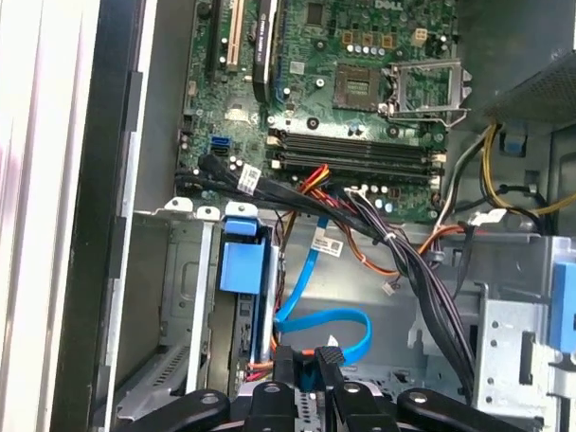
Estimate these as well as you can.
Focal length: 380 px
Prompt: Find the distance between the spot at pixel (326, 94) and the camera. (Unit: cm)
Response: 35.2

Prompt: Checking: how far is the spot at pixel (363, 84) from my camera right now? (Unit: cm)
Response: 35.3

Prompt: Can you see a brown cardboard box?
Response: No.

